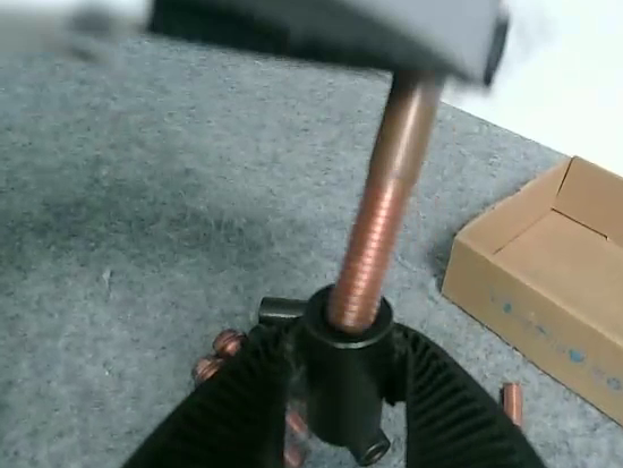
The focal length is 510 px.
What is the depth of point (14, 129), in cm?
43.0
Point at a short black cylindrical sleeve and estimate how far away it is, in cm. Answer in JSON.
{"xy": [342, 385], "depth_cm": 11.1}
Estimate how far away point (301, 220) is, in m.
0.38
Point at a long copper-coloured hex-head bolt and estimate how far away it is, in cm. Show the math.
Pixel: (391, 183)
Opposite edges: (347, 332), (421, 75)
Size in the image = √((421 - 347)² + (332 - 75)²) = 267 px
Real size ≈ 5.4 cm
Depth = focal length · real size / size in the image = 510 · 5.4 / 267 = 10.3 cm
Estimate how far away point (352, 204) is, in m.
0.40
